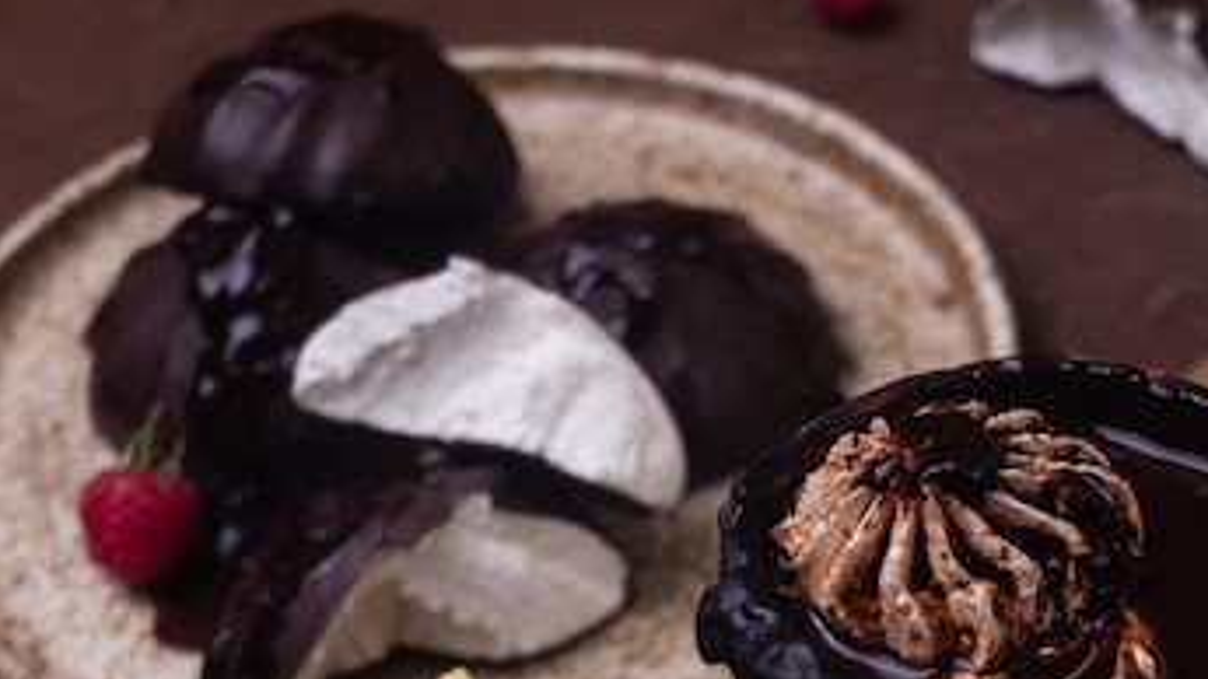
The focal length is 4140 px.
Query: Using depth, how far is the chocolate glazed pastry at x=344, y=134 from the whipped chocolate cream swirl at x=982, y=572?
Result: About 196 mm
Query: In the real world, how long is the chocolate glazed pastry at x=344, y=134?
Result: About 59 mm
Query: From where this photo was taken, how far away is the whipped chocolate cream swirl?
Result: About 533 mm
